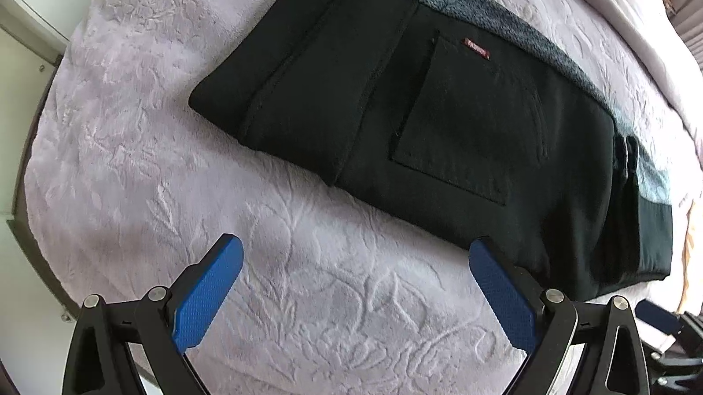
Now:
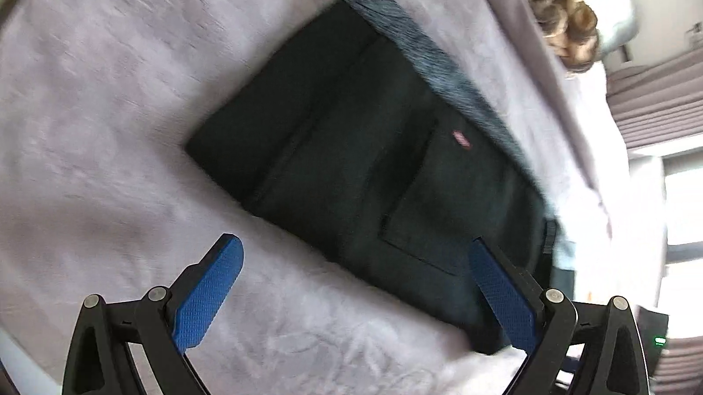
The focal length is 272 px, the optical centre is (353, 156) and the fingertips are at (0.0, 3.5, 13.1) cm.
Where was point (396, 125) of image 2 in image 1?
[387, 42]
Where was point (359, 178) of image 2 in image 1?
[352, 100]
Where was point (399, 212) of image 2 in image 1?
[410, 130]
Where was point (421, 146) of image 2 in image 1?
[423, 59]
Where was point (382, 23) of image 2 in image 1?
out of view
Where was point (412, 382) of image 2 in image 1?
[461, 341]
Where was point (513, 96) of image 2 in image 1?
[542, 3]
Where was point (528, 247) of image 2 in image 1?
[601, 169]
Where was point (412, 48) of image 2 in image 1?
out of view
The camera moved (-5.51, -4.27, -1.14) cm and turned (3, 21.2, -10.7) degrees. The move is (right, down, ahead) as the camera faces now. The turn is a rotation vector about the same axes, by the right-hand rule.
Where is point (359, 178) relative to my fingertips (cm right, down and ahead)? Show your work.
In image 1: (352, 100)
Lens distortion: small
Corrected for the turn = (352, 100) rotated by (-3, -21.2, 10.7) degrees = (258, 103)
Disparity in x = 258 − 359 = -101 px
Pixels from centre = 258 − 353 = -95 px
Depth = (focal length × move right − pixels from centre × move ahead) ÷ disparity = (272 × (-5.51) − (-95) × (-1.14)) ÷ (-101) = (-1498.72 − 108.3) ÷ (-101) = -1607.02 ÷ (-101) = 15.9 cm
Right of the camera = (x − centre x) × depth ÷ focal length = (359 − 353) × 15.9 ÷ 272 = 0.4 cm
Down from the camera = (y − centre y) × depth ÷ focal length = (178 − 156) × 15.9 ÷ 272 = 1.3 cm
From the fingertips = (right, down, depth) − fingertips = (0.4, 1.3, 15.9) − (0.0, 3.5, 13.1) = (0.4, -2.2, 2.8) cm
Between the fingers? no
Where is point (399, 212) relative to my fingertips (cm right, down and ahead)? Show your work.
In image 1: (410, 130)
Lens distortion: small
Corrected for the turn = (410, 130) rotated by (-3, -21.2, 10.7) degrees = (311, 146)
Disparity in x = 311 − 399 = -88 px
Pixels from centre = 311 − 353 = -42 px
Depth = (focal length × move right − pixels from centre × move ahead) ÷ disparity = (272 × (-5.51) − (-42) × (-1.14)) ÷ (-88) = (-1498.72 − 47.88) ÷ (-88) = -1546.6 ÷ (-88) = 17.6 cm
Right of the camera = (x − centre x) × depth ÷ focal length = (399 − 353) × 17.6 ÷ 272 = 3.0 cm
Down from the camera = (y − centre y) × depth ÷ focal length = (212 − 156) × 17.6 ÷ 272 = 3.6 cm
From the fingertips = (right, down, depth) − fingertips = (3.0, 3.6, 17.6) − (0.0, 3.5, 13.1) = (3.0, 0.1, 4.5) cm
Between the fingers? no
